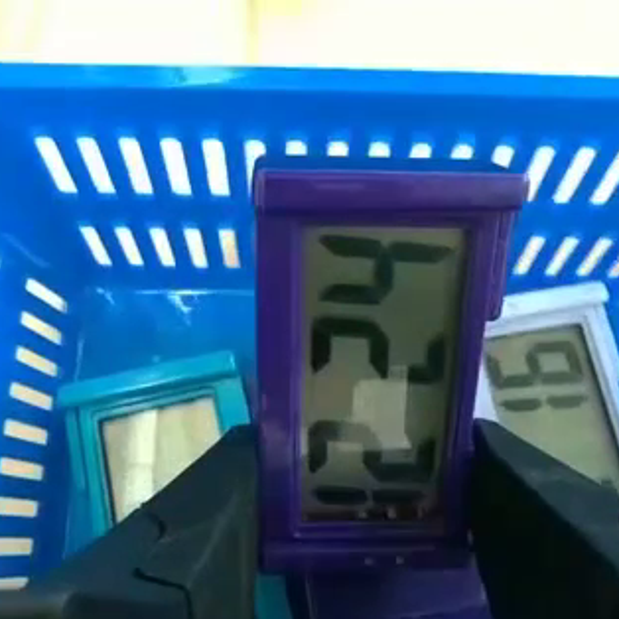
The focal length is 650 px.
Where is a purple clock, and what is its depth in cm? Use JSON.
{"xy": [381, 229], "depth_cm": 8.1}
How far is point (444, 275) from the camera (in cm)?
8.2
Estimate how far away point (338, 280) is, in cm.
8.2
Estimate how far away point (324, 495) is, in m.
0.094
